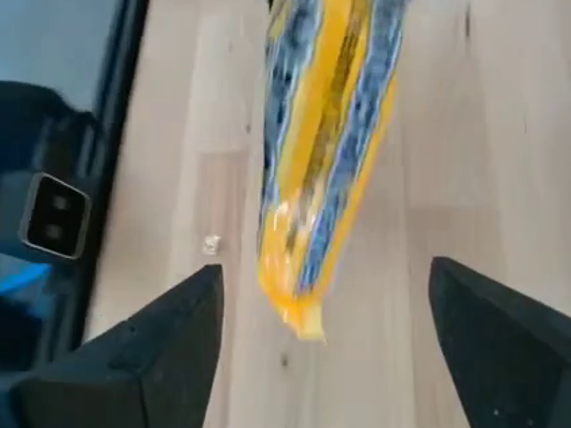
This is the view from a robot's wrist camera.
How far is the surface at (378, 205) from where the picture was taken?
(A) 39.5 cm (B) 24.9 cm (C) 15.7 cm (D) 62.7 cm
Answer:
(B) 24.9 cm
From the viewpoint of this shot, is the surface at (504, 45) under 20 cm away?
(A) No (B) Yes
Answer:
(A) No
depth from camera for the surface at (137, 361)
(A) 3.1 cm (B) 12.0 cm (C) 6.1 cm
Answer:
(C) 6.1 cm
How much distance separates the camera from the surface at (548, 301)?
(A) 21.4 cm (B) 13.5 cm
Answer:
(A) 21.4 cm
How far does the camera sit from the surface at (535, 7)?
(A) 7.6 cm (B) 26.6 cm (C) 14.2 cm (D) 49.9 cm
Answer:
(B) 26.6 cm
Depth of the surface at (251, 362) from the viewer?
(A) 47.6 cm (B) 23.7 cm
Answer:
(B) 23.7 cm
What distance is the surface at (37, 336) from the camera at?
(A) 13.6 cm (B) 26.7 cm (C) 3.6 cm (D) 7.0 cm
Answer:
(B) 26.7 cm
